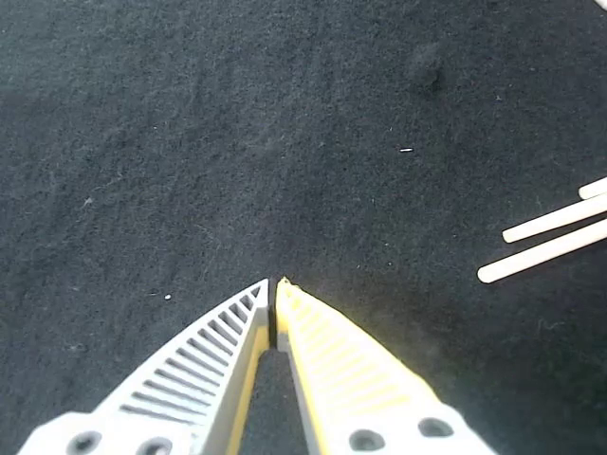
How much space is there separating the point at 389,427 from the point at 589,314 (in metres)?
0.109

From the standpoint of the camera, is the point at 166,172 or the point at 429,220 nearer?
the point at 429,220

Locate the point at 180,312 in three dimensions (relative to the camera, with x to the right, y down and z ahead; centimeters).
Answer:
(-4.4, 3.6, 17.0)

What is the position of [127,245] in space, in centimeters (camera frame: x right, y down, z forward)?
(-7.0, 1.0, 18.4)

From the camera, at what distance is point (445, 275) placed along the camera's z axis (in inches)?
6.16

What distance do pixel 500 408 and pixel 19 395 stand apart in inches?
7.02

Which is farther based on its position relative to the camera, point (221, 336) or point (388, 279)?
point (388, 279)

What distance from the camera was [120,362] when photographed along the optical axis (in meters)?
0.168

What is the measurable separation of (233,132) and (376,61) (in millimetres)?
70

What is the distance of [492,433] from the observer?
138 mm

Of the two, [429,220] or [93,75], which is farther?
[93,75]

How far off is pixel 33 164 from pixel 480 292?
0.204 m

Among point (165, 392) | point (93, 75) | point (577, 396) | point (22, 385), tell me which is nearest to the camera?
point (165, 392)

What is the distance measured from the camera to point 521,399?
0.140 meters

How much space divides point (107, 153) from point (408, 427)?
179 millimetres

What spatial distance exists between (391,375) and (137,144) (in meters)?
0.159

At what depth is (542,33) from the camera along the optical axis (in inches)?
7.14

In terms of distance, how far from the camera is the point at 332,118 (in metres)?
0.186

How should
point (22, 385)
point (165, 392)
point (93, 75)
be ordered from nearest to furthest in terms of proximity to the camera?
point (165, 392), point (22, 385), point (93, 75)

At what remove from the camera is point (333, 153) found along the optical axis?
0.180 meters

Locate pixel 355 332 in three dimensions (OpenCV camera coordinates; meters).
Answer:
(0.015, 0.027, 0.105)

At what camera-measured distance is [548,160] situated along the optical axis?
0.536ft

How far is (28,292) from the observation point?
0.185m
